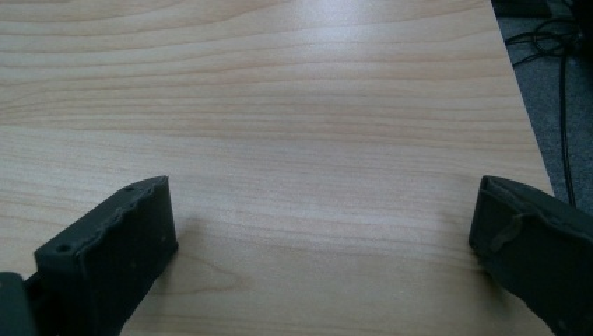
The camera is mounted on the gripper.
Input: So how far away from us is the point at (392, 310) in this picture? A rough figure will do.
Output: Depth: 9cm.
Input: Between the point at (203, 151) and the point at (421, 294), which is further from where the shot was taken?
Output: The point at (203, 151) is the more distant one.
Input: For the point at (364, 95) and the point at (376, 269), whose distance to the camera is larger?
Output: The point at (364, 95) is the farther one.
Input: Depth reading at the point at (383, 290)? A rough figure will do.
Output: About 10cm from the camera.
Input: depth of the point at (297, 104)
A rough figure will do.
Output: Roughly 13cm.
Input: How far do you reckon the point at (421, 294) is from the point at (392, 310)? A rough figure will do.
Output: They're about 1cm apart.
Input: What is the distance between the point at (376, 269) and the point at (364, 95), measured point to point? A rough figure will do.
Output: Estimated: 7cm.
